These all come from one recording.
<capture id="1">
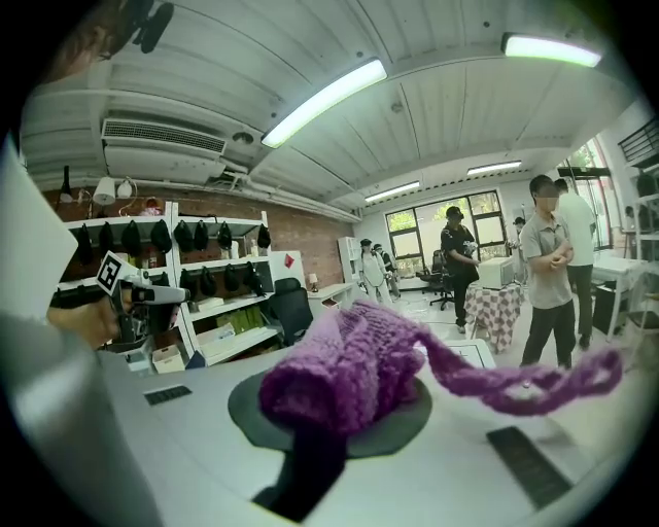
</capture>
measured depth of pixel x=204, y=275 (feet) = 4
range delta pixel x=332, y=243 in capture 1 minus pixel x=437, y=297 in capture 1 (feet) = 3
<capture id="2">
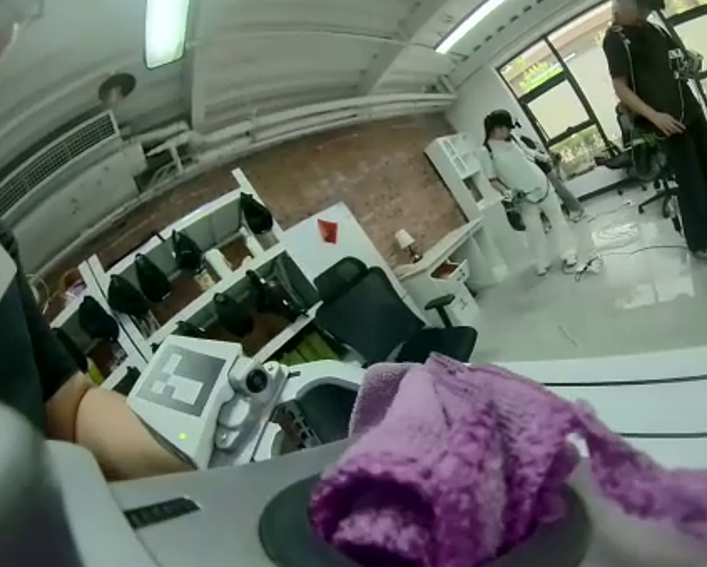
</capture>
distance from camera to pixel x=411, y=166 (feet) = 11
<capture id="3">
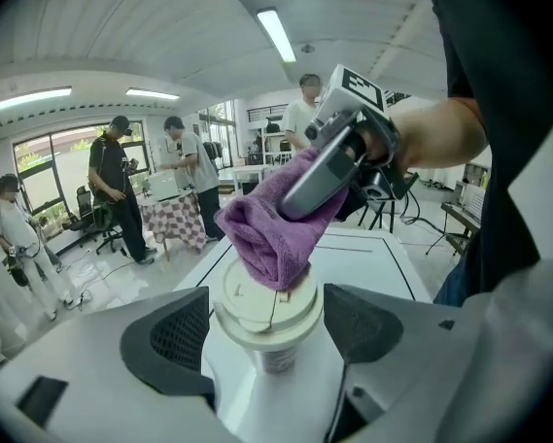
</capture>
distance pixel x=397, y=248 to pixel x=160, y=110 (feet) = 21
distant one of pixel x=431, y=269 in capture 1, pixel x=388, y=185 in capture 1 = pixel x=431, y=269 in capture 1
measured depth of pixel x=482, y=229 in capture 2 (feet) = 9
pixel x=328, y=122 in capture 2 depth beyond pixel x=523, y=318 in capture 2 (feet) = 3
